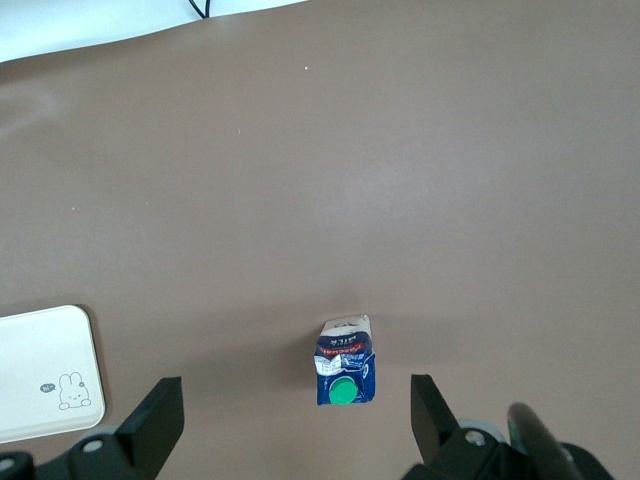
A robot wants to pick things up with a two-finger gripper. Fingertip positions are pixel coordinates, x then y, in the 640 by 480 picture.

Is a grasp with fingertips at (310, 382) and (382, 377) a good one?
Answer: Yes

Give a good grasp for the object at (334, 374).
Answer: [[310, 371], [380, 378]]

